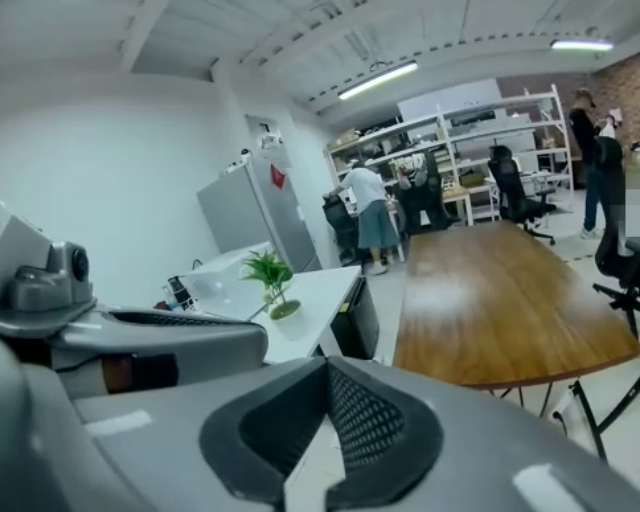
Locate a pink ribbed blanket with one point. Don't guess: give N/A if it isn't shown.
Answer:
N/A
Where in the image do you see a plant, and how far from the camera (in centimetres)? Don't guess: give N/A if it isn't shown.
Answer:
(270, 275), 53 cm
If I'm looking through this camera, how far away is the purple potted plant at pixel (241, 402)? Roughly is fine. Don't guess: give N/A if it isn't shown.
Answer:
N/A
